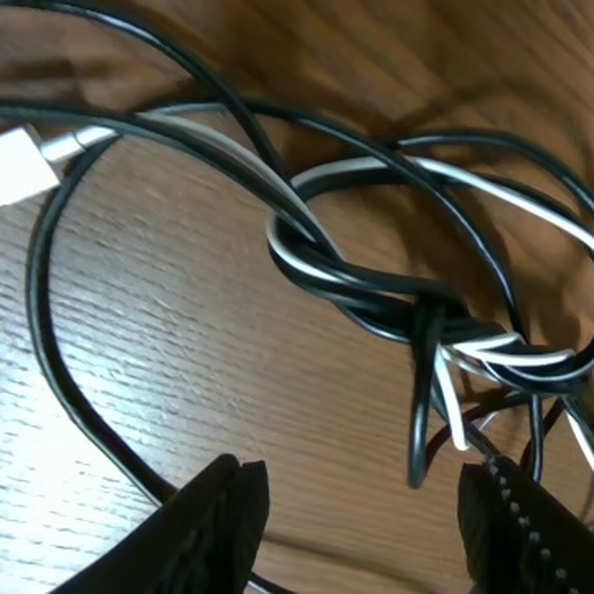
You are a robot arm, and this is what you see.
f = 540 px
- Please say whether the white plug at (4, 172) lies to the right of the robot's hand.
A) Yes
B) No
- B) No
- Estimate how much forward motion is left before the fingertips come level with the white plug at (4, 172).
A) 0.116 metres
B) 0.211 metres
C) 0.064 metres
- C) 0.064 metres
